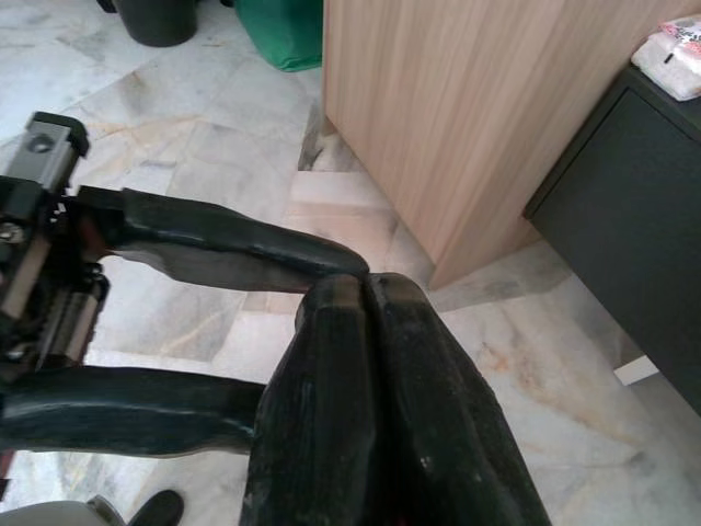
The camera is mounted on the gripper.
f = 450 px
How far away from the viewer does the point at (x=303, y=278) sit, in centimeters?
About 11.8 cm from the camera.

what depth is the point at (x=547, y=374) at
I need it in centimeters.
95.1 cm or so.

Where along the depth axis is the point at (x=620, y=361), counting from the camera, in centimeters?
Somewhere near 98.0 cm.

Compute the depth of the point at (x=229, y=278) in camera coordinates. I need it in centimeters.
The camera is 13.2 cm from the point at (x=229, y=278).

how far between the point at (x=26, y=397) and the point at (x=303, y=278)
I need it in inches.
Best guess: 2.7 in.

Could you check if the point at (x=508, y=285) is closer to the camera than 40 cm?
Nope.

